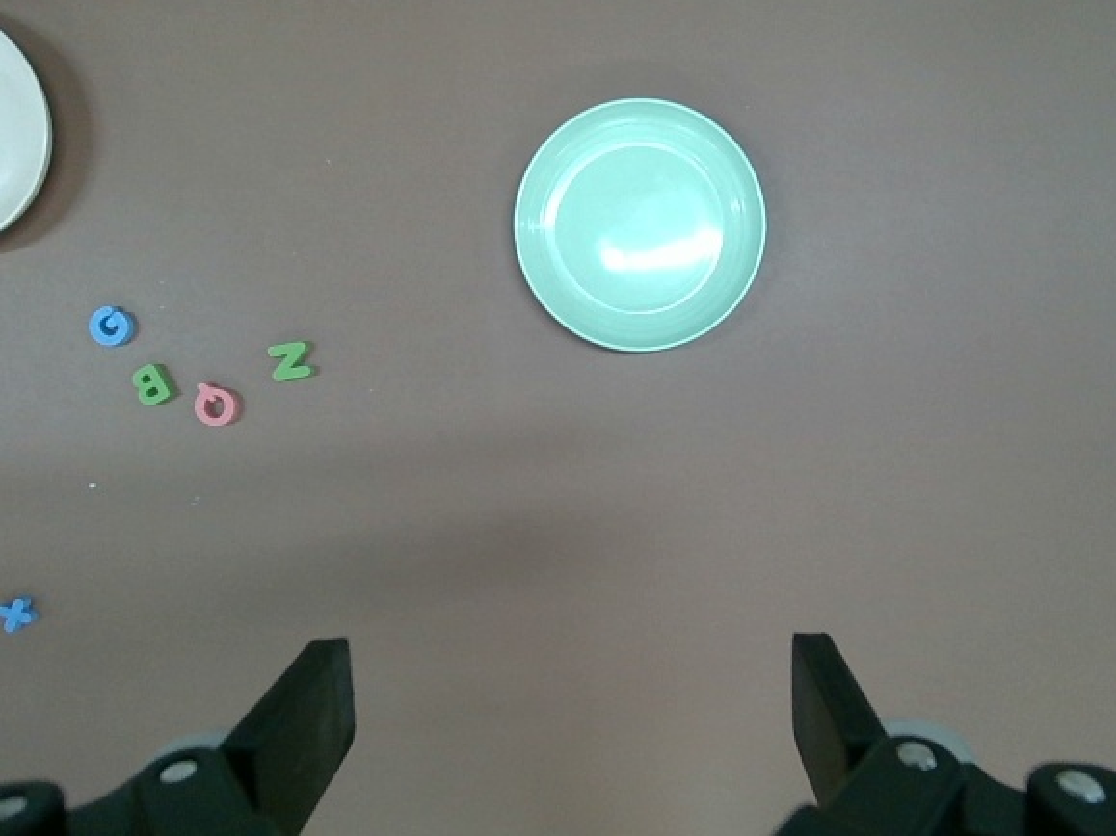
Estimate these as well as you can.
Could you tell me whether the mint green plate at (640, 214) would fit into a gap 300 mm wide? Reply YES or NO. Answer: YES
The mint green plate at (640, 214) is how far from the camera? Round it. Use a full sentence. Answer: The mint green plate at (640, 214) has a depth from the camera of 0.60 m.
